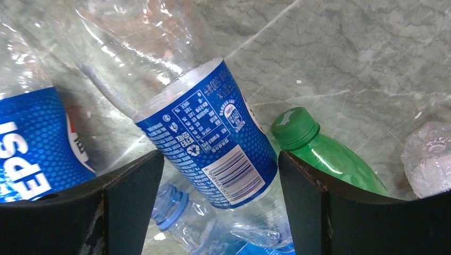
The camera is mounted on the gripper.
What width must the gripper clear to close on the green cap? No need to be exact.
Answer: 3 centimeters
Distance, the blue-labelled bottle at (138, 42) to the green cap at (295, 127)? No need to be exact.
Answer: 12 centimeters
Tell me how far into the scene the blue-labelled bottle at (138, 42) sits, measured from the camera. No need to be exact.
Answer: 15 centimeters
